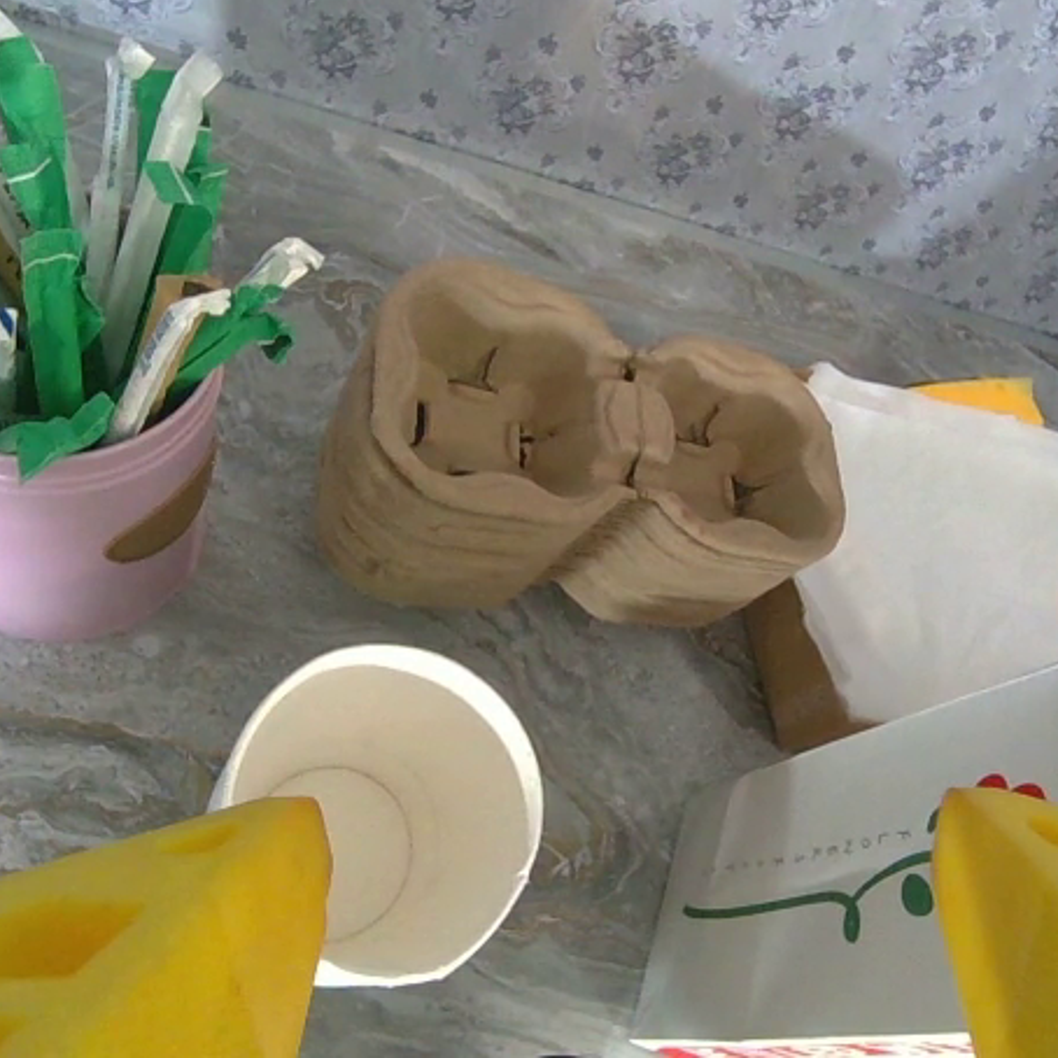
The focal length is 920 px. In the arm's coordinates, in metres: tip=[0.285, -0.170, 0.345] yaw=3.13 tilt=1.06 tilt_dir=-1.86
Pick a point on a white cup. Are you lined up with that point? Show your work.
White cup: at (413, 756)
Spot straight below the gripper: (260, 996)
Offset right in the image ~ 0.027 m
Offset up in the image ~ 0.071 m
Image right, in the arm's axes = (cos(yaw), sin(yaw)) = (cos(3.13), sin(3.13)) = (-1.000, 0.012)
Image up, in the arm's axes = (-sin(yaw), cos(yaw)) = (-0.012, -1.000)
Move = offset right * image right + offset up * image up = 0.027 * (-1.000, 0.012) + 0.071 * (-0.012, -1.000) = (-0.028, -0.071) m
Goal = tip + move = (0.285, -0.170) + (-0.028, -0.071) = (0.257, -0.241) m
Distance to move = sqrt((-0.028)**2 + (-0.071)**2) = 0.076 m
Lined up (within 0.02 m)? 0.076 >= 0.02, so no
